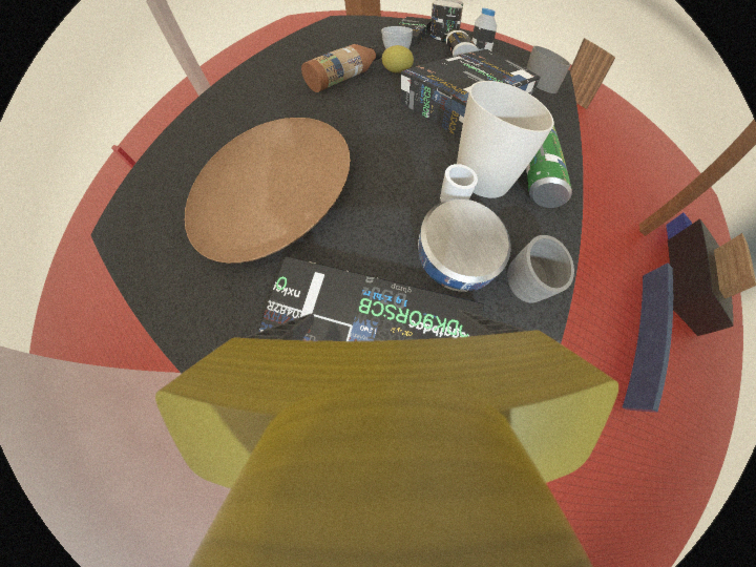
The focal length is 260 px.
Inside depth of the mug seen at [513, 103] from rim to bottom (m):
0.104 metres
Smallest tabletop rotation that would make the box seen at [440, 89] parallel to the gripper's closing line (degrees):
40 degrees
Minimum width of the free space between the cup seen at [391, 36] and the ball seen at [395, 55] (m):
0.057 metres
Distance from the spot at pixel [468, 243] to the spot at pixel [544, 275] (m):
0.102 metres
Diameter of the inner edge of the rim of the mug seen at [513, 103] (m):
0.081 metres
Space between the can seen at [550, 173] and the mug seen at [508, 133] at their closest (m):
0.013 metres
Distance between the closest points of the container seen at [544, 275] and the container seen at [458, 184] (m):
0.074 metres
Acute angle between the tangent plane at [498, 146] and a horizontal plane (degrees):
88 degrees
